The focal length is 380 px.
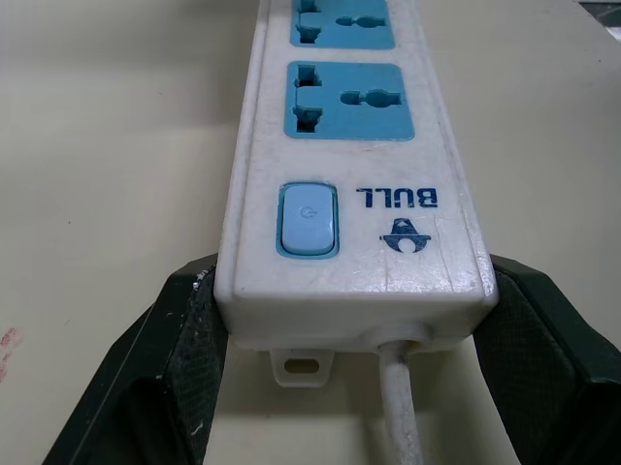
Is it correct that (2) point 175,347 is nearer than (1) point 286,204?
Yes

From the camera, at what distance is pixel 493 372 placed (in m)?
0.078

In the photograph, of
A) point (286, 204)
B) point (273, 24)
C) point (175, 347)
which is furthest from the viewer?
point (273, 24)

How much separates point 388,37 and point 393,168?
2.20 inches

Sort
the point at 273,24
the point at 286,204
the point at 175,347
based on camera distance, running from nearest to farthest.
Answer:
the point at 175,347, the point at 286,204, the point at 273,24

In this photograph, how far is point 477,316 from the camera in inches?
3.03

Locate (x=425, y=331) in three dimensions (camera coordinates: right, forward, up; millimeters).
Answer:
(24, 81, -21)

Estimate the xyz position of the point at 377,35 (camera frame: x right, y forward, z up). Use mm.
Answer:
(21, 119, 63)

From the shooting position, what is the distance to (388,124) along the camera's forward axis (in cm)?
9.7

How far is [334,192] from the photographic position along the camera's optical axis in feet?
0.281

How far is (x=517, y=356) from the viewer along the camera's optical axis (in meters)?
0.069

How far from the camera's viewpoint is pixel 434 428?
0.296 feet

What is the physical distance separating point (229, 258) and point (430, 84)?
7.6 centimetres

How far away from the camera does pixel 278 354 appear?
3.54 inches

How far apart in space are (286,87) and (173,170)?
53mm

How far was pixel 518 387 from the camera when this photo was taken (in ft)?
0.228

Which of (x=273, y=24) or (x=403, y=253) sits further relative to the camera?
(x=273, y=24)

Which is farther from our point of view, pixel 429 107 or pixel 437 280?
pixel 429 107

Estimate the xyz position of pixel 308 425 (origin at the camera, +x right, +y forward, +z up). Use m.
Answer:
(-0.001, 0.091, -0.046)

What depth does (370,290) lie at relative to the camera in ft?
0.239

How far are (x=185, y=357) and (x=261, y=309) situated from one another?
0.65 inches

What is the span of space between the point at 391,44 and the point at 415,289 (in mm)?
82

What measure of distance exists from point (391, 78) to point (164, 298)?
0.275 ft
